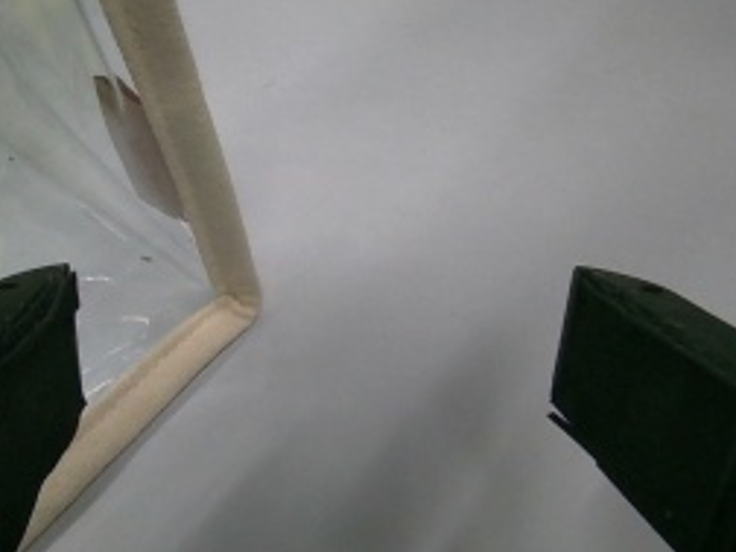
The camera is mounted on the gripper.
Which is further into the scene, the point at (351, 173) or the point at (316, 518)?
the point at (351, 173)
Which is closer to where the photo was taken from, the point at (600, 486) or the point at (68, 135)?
the point at (600, 486)
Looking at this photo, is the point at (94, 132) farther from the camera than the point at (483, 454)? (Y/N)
Y
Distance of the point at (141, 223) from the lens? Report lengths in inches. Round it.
approx. 7 inches
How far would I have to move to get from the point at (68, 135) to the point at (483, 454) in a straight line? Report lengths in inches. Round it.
approx. 6 inches
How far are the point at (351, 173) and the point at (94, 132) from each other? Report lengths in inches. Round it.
approx. 3 inches
